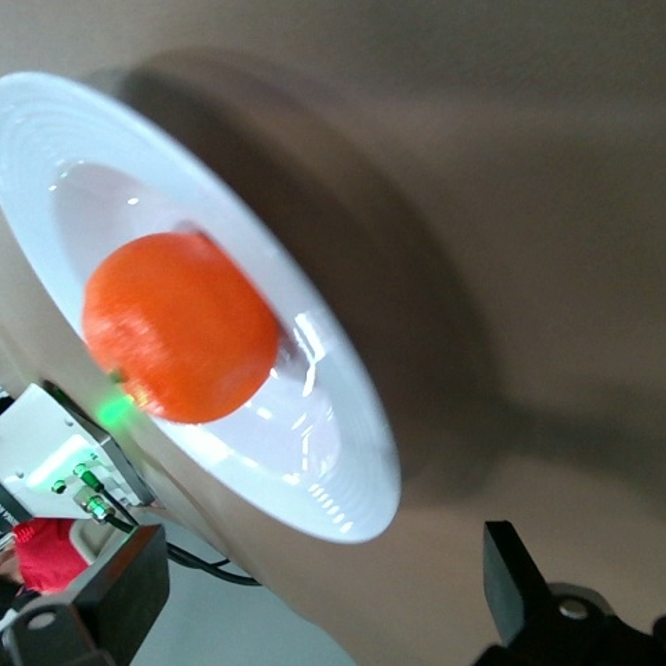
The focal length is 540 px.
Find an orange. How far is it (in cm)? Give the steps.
Location: (179, 326)
Endpoints: (111, 255), (246, 398)
Size in pixels = √((246 − 111)² + (398 − 255)²) = 197 px
True size ≈ 7.2 cm
Distance from the camera = focal length × true size / size in pixels = 540 × 7.2 / 197 = 19.7 cm
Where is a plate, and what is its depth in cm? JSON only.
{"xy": [89, 179], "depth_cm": 20.3}
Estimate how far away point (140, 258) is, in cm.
18.6
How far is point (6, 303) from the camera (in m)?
0.570
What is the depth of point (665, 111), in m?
0.094
